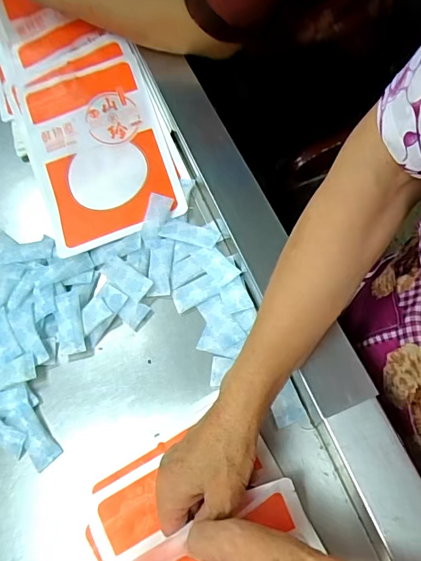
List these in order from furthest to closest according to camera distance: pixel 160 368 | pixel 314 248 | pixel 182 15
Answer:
1. pixel 182 15
2. pixel 160 368
3. pixel 314 248

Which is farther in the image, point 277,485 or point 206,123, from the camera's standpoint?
point 206,123

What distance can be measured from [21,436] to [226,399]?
23.5cm

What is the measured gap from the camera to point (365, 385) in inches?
12.96

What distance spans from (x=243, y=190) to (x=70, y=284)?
0.231 metres

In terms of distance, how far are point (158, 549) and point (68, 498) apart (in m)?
0.119

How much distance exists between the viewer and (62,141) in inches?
21.52

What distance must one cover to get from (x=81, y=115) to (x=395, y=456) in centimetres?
52.3

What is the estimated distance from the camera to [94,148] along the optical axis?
1.782 ft

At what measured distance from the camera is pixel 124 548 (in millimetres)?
362

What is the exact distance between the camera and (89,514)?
37.4 cm

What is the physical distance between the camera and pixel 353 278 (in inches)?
12.43

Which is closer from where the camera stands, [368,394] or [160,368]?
[368,394]

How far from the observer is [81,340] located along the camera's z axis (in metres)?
0.452

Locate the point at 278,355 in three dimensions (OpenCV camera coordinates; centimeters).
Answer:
(5.0, 5.5, 30.4)

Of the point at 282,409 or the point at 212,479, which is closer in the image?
the point at 212,479

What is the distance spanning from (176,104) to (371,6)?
1.145ft

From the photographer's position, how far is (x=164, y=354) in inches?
17.31

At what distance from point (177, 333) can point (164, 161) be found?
0.743 ft

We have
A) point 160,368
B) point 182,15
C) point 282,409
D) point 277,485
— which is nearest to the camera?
point 277,485

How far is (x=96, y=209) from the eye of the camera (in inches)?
20.54

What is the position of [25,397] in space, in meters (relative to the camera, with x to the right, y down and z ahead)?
(-0.194, 0.123, 0.438)

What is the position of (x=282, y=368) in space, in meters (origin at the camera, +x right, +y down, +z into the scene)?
(0.054, 0.066, 0.309)
